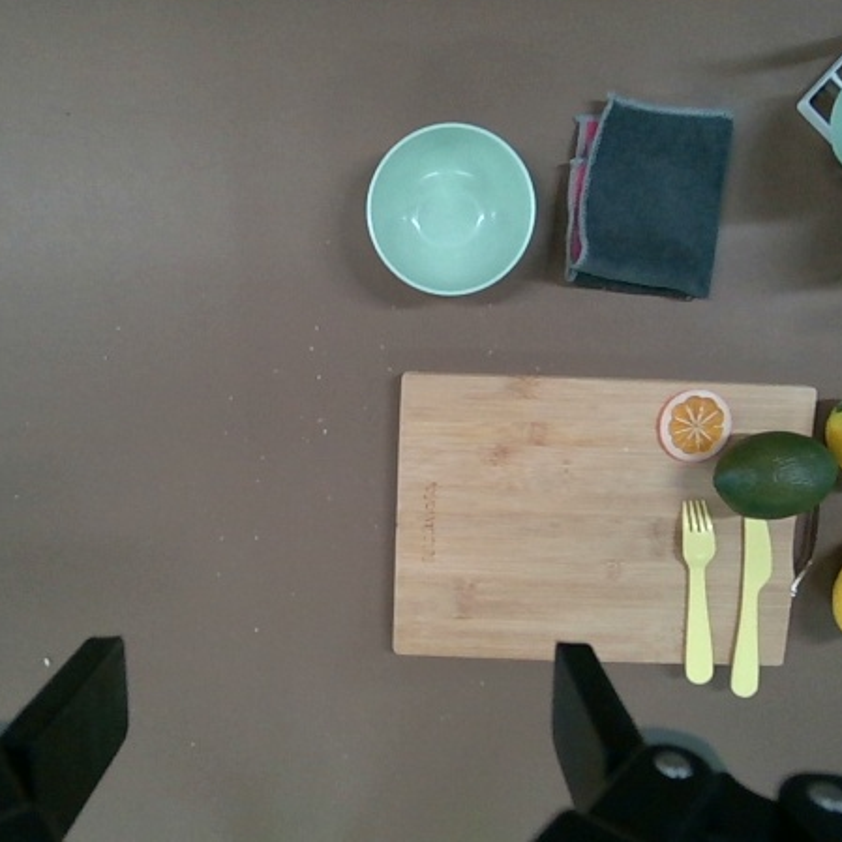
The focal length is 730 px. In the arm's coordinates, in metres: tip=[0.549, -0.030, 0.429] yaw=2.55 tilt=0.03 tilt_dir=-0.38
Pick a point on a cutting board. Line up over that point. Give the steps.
Cutting board: at (542, 490)
Where the gripper would land: (393, 403)
Offset right in the image ≈ 0.120 m
Offset up in the image ≈ -0.070 m
Image right, in the arm's axes = (cos(yaw), sin(yaw)) = (cos(2.55), sin(2.55)) = (-0.830, 0.558)
Image up, in the arm's axes = (-sin(yaw), cos(yaw)) = (-0.558, -0.830)
Move = offset right × image right + offset up × image up = 0.120 × (-0.830, 0.558) + (-0.070) × (-0.558, -0.830) = (-0.061, 0.125) m
New position = tip + move = (0.549, -0.030) + (-0.061, 0.125) = (0.488, 0.095) m
Distance to move = √((-0.061)² + 0.125²) = 0.139 m
Lined up already (within 0.02 m)? 0.139 ≥ 0.02, so no
